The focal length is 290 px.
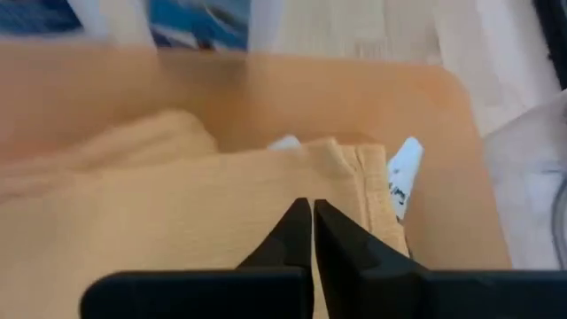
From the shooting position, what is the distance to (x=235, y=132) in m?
0.179

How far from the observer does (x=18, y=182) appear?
0.140 metres

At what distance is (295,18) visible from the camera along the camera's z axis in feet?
0.697

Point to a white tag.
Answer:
(403, 177)

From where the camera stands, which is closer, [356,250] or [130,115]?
[356,250]

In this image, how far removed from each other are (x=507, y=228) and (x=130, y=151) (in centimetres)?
24.4

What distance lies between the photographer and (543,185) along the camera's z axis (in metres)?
0.209

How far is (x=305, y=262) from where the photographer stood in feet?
0.202

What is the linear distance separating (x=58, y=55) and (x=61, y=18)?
2.1 cm

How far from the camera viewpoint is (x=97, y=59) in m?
0.165

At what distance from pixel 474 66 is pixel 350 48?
4.29 inches

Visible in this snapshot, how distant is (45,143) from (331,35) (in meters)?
0.195

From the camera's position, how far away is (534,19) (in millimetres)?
267

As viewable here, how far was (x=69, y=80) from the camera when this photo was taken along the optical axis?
0.161 meters

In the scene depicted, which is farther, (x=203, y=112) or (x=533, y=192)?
(x=533, y=192)

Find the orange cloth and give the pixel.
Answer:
(185, 221)

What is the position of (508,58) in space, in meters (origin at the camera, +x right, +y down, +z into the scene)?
(0.193, -0.090, 0.244)

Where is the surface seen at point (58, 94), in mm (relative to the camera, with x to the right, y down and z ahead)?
(-127, -38, 159)

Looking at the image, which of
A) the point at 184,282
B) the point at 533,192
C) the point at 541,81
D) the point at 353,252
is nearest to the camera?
the point at 184,282
